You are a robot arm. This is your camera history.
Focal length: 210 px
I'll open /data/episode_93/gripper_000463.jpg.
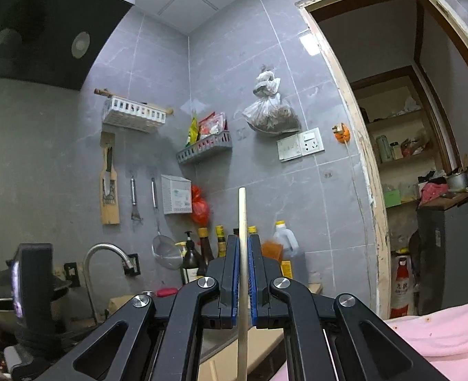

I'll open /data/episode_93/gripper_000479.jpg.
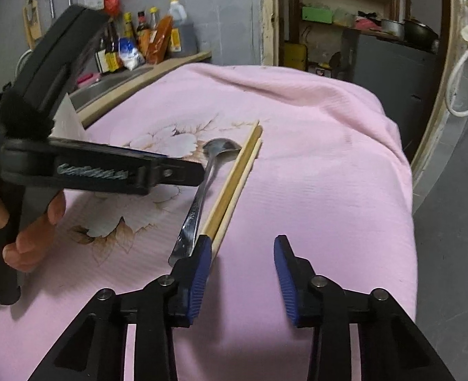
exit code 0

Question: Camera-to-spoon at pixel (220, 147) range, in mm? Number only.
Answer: 220

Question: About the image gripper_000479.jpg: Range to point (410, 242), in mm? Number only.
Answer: 119

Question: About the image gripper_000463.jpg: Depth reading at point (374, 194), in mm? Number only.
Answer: 577

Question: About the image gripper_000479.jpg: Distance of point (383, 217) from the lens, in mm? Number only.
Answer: 137

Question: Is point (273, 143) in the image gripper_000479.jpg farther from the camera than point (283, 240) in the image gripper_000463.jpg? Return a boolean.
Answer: False

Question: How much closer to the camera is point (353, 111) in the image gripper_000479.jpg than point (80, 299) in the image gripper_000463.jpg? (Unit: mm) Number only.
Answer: 262

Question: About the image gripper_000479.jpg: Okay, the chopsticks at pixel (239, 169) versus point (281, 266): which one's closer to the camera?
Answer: point (281, 266)

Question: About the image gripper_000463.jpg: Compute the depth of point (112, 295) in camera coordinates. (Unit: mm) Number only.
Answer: 587

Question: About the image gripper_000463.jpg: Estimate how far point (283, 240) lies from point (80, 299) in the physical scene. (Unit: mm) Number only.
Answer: 719

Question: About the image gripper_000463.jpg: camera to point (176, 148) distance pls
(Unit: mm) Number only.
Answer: 979

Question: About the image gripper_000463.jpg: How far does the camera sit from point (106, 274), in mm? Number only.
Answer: 597

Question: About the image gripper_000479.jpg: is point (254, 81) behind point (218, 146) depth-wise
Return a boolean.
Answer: True

